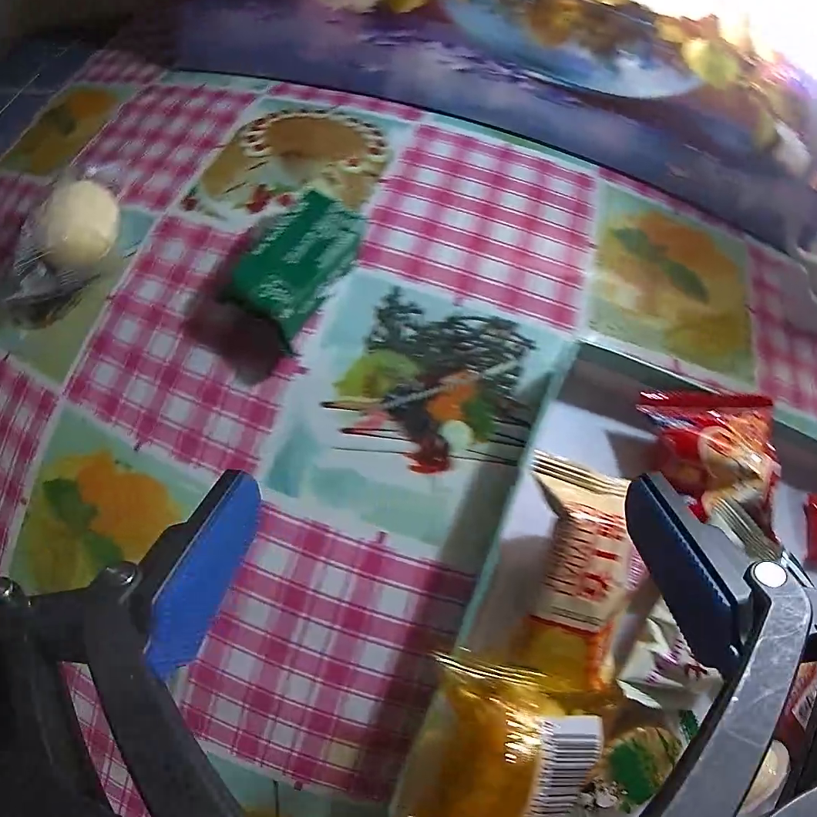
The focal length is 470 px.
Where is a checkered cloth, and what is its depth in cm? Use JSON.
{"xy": [469, 216], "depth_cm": 26.3}
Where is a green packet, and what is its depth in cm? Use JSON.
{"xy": [280, 283], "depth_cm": 20.5}
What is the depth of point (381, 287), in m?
0.24
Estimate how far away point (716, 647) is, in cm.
6.1
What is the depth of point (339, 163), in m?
0.27
